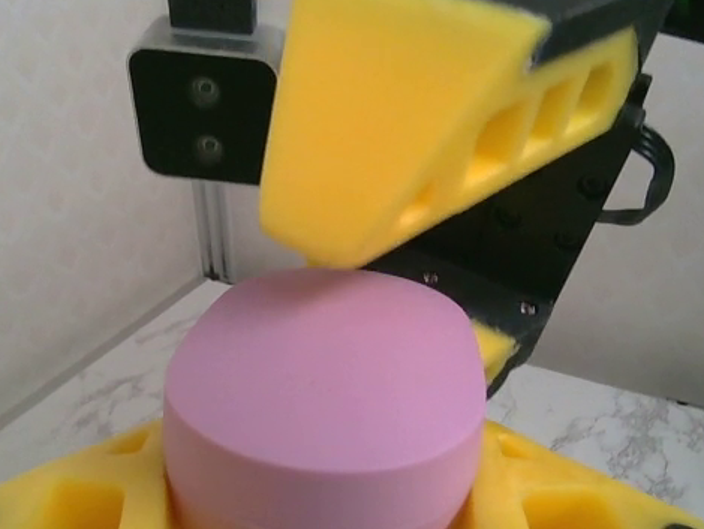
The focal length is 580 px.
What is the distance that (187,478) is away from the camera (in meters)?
0.061

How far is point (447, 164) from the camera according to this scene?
0.235 feet

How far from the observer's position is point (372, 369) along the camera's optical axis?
0.068 metres

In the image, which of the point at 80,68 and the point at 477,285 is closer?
the point at 477,285

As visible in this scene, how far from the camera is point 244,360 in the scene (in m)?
0.069

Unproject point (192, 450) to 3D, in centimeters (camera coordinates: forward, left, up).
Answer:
(6.0, 1.7, -2.0)

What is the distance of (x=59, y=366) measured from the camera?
679 mm

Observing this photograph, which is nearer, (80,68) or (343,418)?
(343,418)

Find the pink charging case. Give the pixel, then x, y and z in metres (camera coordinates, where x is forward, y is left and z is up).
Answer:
(319, 442), at (0.057, 0.003, -0.018)

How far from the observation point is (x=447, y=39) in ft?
0.226

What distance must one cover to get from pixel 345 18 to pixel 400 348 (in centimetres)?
4.2

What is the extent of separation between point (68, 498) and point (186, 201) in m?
0.810

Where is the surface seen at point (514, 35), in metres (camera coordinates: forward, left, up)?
(0.067, -0.018, 0.026)

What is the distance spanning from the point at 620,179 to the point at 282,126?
634 mm

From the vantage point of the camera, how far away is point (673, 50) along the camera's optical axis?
568mm

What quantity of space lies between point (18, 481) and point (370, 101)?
0.061 meters

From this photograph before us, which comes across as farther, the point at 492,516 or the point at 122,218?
the point at 122,218

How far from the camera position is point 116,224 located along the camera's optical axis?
2.357ft
